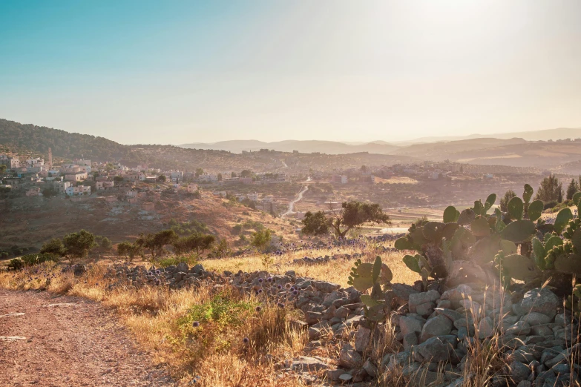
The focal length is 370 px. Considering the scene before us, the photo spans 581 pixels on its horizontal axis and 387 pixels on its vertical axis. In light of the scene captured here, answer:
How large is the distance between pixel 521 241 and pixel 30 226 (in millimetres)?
61704

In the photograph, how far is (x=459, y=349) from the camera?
312cm

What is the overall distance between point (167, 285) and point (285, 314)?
3415 millimetres

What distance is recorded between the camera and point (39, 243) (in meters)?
44.9

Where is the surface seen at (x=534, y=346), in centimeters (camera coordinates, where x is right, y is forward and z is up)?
(179, 275, -112)

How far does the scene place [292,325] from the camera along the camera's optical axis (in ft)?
15.6

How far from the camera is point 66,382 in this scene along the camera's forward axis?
373 centimetres

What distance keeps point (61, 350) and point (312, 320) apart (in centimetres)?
315

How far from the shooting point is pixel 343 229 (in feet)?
134

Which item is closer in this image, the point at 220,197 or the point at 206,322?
the point at 206,322

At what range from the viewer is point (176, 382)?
3.75 m

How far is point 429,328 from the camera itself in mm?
3332

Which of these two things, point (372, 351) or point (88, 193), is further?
point (88, 193)

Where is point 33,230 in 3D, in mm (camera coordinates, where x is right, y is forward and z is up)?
(-34429, 50062, -5011)

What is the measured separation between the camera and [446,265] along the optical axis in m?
4.07

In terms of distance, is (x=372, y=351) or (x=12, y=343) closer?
(x=372, y=351)

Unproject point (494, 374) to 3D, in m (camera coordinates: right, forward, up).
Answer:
(1.48, 2.71, -1.31)

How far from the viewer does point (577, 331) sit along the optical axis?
2.71m

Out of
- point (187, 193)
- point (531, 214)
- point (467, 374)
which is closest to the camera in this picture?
point (467, 374)

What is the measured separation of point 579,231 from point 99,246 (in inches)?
1758

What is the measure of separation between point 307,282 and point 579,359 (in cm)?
409

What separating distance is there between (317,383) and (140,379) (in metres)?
1.89

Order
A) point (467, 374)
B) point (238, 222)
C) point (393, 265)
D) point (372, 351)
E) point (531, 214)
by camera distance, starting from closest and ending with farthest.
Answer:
point (467, 374) → point (372, 351) → point (531, 214) → point (393, 265) → point (238, 222)
